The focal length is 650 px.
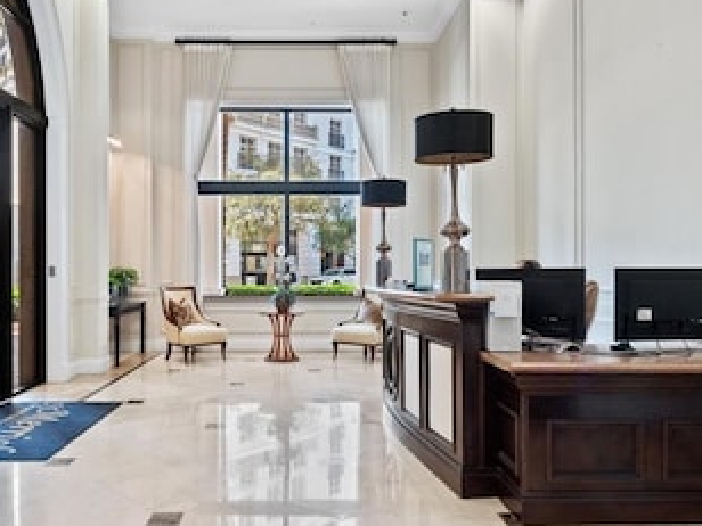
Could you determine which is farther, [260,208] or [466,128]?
[260,208]

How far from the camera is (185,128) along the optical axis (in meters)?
8.79

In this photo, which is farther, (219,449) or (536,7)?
(536,7)

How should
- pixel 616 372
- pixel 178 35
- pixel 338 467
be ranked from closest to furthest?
pixel 616 372 → pixel 338 467 → pixel 178 35

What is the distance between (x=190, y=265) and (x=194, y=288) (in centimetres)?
34

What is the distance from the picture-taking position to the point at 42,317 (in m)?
6.24

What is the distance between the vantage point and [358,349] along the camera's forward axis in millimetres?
9039

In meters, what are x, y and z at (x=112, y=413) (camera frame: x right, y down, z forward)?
(-1.92, 1.21, 5.02)

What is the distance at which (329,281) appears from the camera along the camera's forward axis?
370 inches

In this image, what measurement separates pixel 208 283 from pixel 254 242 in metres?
0.89

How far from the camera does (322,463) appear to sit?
12.8ft

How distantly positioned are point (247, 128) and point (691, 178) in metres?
6.26

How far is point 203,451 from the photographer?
407 cm

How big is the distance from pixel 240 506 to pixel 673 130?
3.76 m

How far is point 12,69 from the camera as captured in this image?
5844 mm

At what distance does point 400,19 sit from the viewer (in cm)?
865

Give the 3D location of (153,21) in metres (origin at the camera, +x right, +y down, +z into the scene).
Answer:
(-2.65, -3.21, 8.49)

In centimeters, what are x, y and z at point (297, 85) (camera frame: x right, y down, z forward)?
(-79, -248, 911)

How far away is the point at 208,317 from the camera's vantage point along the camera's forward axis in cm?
896

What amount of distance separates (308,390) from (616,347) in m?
3.28

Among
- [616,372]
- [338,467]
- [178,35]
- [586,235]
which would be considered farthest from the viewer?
[178,35]

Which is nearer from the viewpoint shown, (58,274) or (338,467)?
(338,467)

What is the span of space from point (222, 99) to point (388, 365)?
5.45 meters
